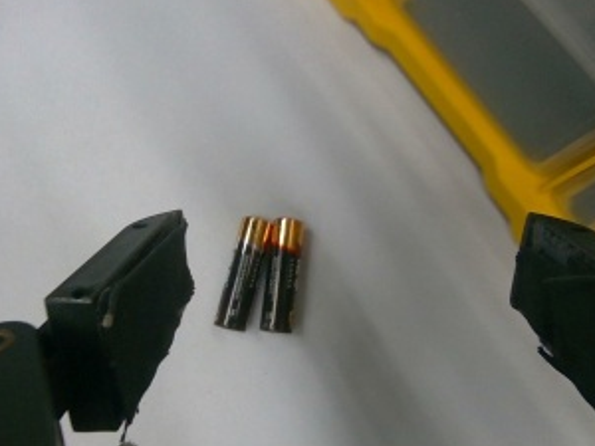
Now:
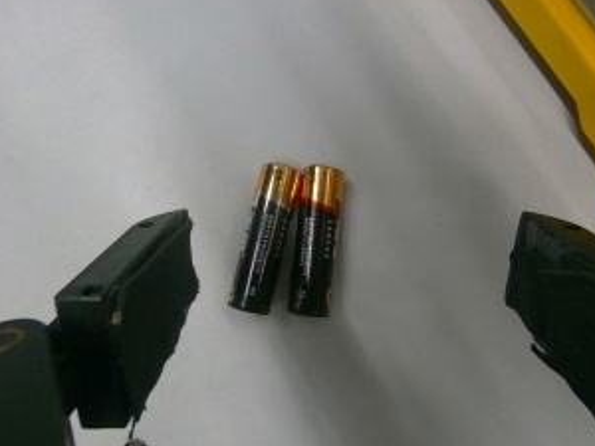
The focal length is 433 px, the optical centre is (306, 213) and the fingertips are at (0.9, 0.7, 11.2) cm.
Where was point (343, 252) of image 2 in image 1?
[304, 285]
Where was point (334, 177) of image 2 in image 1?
[296, 226]
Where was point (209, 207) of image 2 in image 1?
[200, 247]
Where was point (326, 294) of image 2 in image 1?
[289, 315]
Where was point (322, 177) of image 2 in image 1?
[287, 226]
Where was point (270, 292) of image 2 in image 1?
[246, 314]
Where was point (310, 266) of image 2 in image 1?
[277, 294]
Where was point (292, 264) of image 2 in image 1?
[263, 293]
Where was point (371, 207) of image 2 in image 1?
[326, 252]
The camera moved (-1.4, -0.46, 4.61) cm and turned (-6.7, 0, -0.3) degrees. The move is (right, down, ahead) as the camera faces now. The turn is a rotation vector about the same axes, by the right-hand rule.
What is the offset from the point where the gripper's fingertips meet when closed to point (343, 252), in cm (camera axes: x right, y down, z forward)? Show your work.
In image 1: (304, 285)
Lens distortion: small
Without the rotation = (304, 285) rotated by (6.7, 0, 0.3) degrees = (304, 234)
Parallax in x = 304 - 343 = -39 px
Pixels from centre = 304 - 306 = -2 px
Depth = (focal length * move right - pixels from centre * move ahead) / parallax = (433 * (-1.4) - (-2) * 4.61) / (-39) = (-606.2 - (-9.22)) / (-39) = -596.98 / (-39) = 15.3 cm
Right of the camera = (x - centre x) * depth / focal length = (343 - 306) * 15.3 / 433 = 1.3 cm
Down from the camera = (y - centre y) * depth / focal length = (252 - 213) * 15.3 / 433 = 1.4 cm
Offset = (right, down, depth) - fingertips = (1.3, 1.4, 15.3) - (0.9, 0.7, 11.2) = (0.4, 0.7, 4.1) cm
Would closing now pinch that exact spot? no
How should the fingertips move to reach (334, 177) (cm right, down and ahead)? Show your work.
In image 1: (296, 226)
Lens distortion: small
Without the rotation = (296, 226) rotated by (6.7, 0, 0.3) degrees = (296, 175)
Parallax in x = 296 - 334 = -38 px
Pixels from centre = 296 - 306 = -10 px
Depth = (focal length * move right - pixels from centre * move ahead) / parallax = (433 * (-1.4) - (-10) * 4.61) / (-38) = (-606.2 - (-46.1)) / (-38) = -560.1 / (-38) = 14.7 cm
Right of the camera = (x - centre x) * depth / focal length = (334 - 306) * 14.7 / 433 = 1.0 cm
Down from the camera = (y - centre y) * depth / focal length = (177 - 213) * 14.7 / 433 = -1.2 cm
Offset = (right, down, depth) - fingertips = (1.0, -1.2, 14.7) - (0.9, 0.7, 11.2) = (0.1, -1.9, 3.5) cm
Would closing now pinch that exact spot? no
